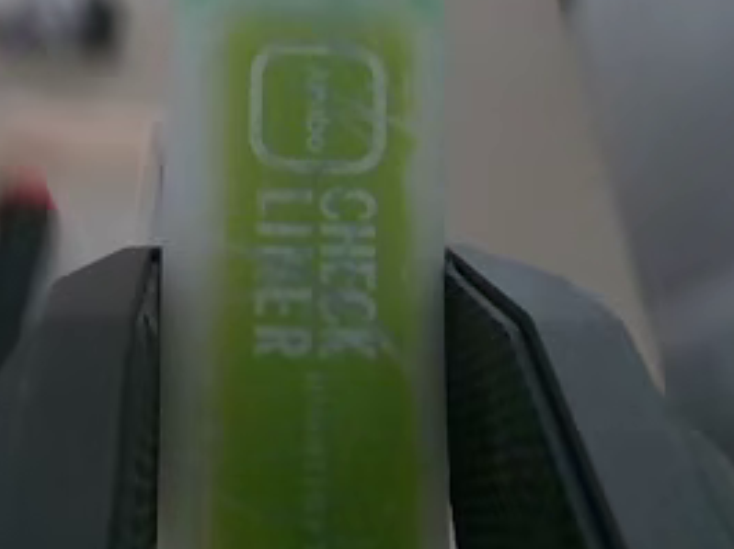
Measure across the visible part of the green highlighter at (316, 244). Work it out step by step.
Actual size ≈ 2.2 cm
Opposite edges: (166, 244), (440, 244)
Size in pixels = 440 − 166 = 274 px
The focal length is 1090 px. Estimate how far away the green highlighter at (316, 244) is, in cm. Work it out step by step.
Depth = focal length × actual size ÷ size in pixels = 1090 × 2.2 ÷ 274 = 8.8 cm
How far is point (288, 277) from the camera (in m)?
0.085
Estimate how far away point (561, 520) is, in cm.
6.3
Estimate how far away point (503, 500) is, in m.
0.075
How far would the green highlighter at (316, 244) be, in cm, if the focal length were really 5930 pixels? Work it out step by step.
Depth = focal length × actual size ÷ size in pixels = 5930 × 2.2 ÷ 274 = 47.6 cm
